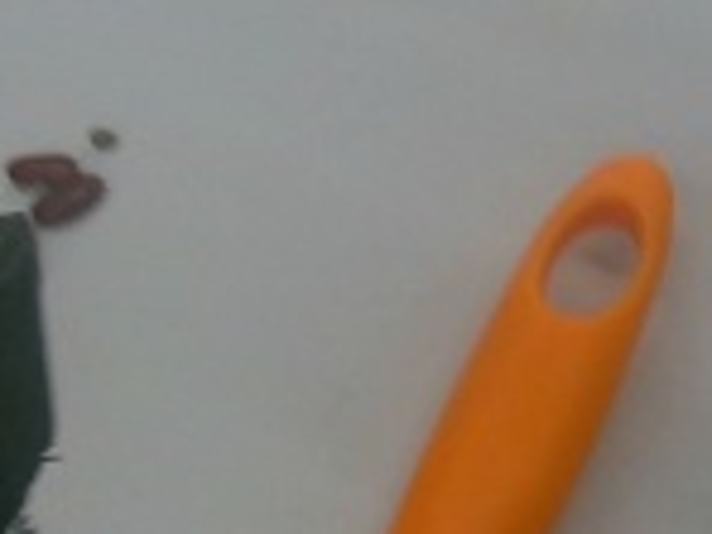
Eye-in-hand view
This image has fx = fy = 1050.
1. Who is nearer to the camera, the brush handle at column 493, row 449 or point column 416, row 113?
Closer: the brush handle at column 493, row 449
